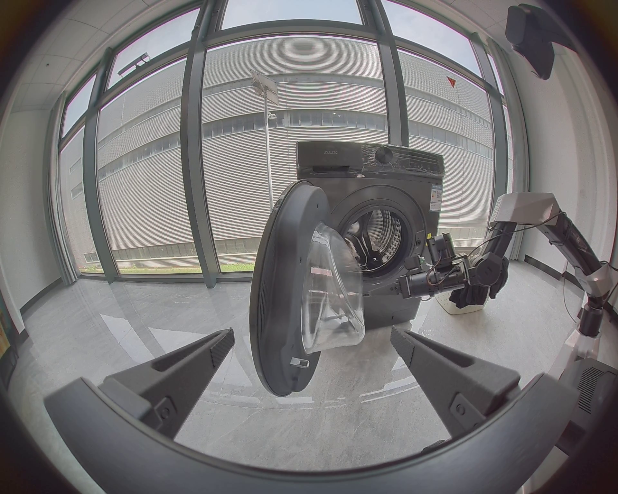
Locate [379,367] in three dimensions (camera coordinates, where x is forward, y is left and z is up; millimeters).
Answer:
(571, -293, -506)

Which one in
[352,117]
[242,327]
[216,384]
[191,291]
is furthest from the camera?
[191,291]

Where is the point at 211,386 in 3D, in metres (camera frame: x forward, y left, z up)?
(0.494, 0.392, -0.567)

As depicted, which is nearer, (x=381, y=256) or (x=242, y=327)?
(x=381, y=256)

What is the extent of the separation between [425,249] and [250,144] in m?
1.241

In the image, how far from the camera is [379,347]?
671mm

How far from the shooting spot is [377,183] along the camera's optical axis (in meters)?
0.527

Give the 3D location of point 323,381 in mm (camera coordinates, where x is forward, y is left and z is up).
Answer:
(543, -56, -528)

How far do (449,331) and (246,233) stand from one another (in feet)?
4.829

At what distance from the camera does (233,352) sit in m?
0.666

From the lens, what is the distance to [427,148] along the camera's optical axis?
104.2cm

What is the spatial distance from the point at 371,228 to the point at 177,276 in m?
1.652

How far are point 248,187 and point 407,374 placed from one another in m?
1.415

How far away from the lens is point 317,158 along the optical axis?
0.488m

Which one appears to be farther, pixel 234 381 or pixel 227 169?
pixel 227 169

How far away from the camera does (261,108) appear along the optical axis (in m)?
0.944

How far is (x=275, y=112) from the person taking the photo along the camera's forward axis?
959mm

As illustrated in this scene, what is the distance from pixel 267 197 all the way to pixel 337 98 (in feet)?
2.927

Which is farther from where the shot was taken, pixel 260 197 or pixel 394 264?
pixel 260 197

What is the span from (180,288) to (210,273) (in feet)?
1.156

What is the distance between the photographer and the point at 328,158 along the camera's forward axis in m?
0.489

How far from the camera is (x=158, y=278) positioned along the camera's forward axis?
1.254m

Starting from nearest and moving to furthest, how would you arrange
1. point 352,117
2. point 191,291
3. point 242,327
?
point 242,327 → point 352,117 → point 191,291
